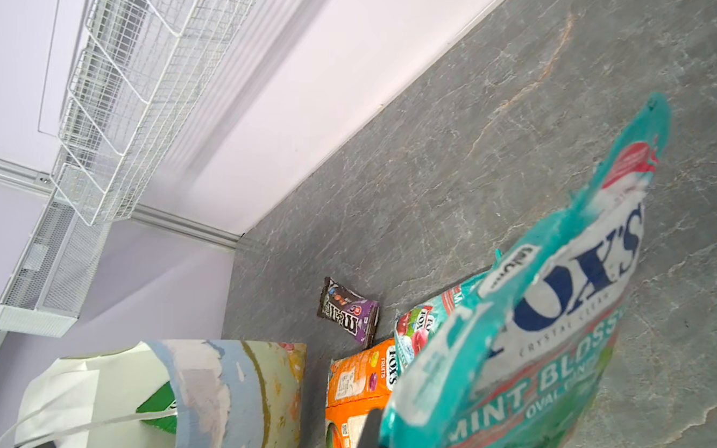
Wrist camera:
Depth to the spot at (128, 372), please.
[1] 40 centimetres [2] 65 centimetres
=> [1]
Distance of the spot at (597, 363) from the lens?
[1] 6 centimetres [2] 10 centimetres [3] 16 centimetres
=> [2]
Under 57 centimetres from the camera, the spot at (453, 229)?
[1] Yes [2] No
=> [1]
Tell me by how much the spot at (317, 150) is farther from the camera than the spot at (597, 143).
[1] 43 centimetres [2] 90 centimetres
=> [1]
